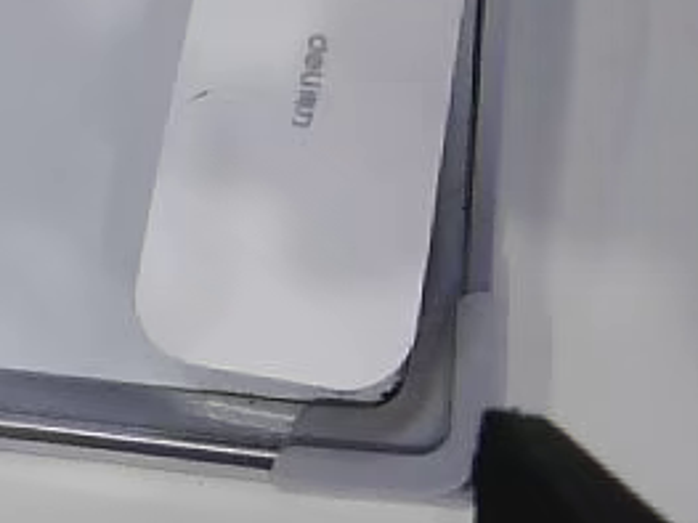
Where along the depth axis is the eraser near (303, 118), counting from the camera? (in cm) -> 29.4
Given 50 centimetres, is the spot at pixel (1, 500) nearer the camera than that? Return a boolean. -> True
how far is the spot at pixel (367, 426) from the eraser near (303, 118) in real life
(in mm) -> 71
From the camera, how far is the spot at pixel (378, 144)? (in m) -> 0.292
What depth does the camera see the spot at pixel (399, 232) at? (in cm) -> 28.7
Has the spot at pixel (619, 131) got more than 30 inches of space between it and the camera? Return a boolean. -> False
